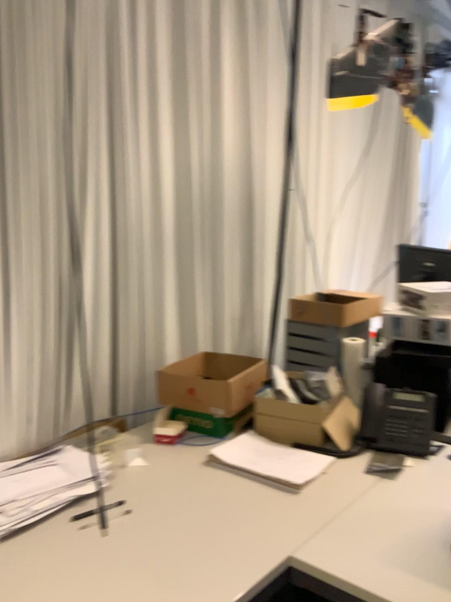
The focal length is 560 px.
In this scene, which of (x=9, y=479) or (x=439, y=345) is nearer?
(x=9, y=479)

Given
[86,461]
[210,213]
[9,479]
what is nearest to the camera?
[9,479]

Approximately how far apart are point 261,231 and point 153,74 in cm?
92

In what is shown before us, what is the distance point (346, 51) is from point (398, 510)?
195 centimetres

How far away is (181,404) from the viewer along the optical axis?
1845 mm

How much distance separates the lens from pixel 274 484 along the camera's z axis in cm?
149

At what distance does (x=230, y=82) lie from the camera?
240 centimetres

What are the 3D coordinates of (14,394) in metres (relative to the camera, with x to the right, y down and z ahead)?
(-0.66, 0.29, 1.74)

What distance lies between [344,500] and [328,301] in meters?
1.09

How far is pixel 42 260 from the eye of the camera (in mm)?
1752

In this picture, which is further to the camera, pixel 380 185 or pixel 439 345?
pixel 380 185

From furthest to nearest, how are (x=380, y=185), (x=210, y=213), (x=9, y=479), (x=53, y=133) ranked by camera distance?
(x=380, y=185), (x=210, y=213), (x=53, y=133), (x=9, y=479)

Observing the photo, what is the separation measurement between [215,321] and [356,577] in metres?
1.48

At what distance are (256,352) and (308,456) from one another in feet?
3.70

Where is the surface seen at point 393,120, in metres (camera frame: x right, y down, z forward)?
(1.16, -1.24, 3.84)

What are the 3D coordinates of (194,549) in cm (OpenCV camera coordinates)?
(-7, 54, 121)

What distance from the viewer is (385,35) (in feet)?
6.69

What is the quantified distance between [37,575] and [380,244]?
341 cm

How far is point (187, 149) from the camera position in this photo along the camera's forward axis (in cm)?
222

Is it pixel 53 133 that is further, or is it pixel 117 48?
pixel 117 48

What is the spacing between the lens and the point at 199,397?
1812mm

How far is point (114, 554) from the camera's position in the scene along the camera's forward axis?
47.1 inches

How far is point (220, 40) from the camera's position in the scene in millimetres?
2326
